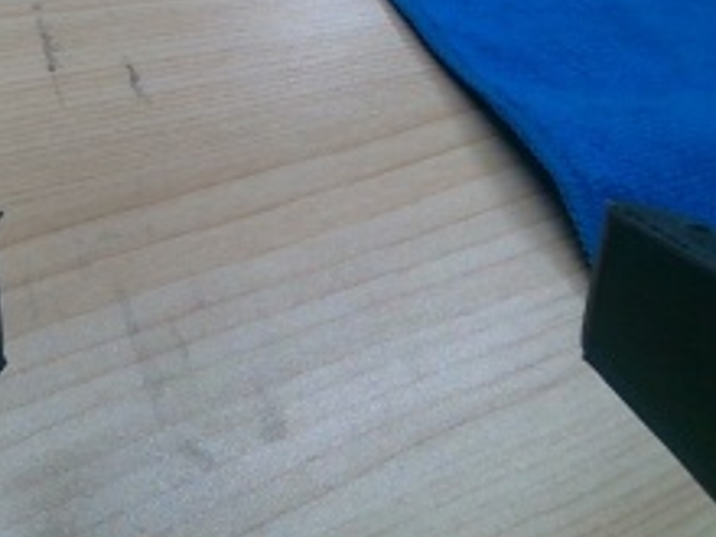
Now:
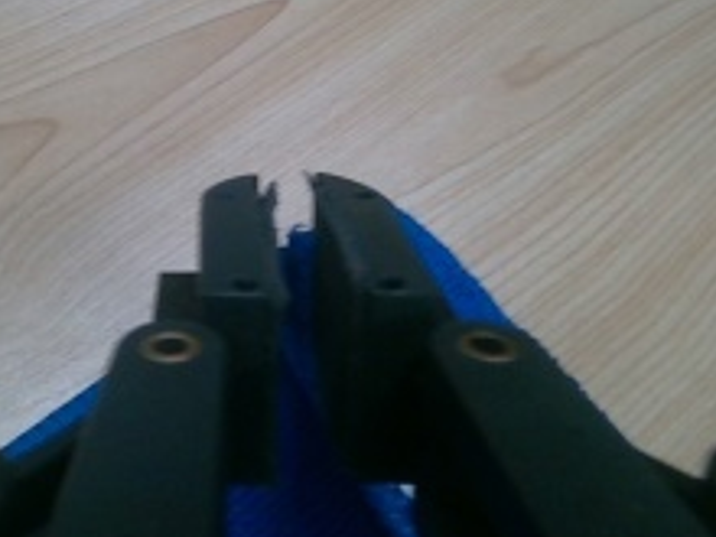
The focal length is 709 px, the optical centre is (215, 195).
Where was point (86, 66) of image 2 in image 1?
out of view
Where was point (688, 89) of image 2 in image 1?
out of view
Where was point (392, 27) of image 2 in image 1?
out of view
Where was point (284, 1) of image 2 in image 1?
out of view
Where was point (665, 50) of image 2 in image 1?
out of view
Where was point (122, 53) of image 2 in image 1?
out of view
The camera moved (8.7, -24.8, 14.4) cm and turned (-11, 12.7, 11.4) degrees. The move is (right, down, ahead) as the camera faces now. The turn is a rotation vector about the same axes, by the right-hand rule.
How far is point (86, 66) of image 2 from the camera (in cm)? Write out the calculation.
Match in image 1: out of view, so can't triangulate
Estimated depth ~ 17.0 cm
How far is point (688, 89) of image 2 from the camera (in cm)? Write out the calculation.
Match in image 1: out of view, so can't triangulate
Estimated depth ~ 20.0 cm
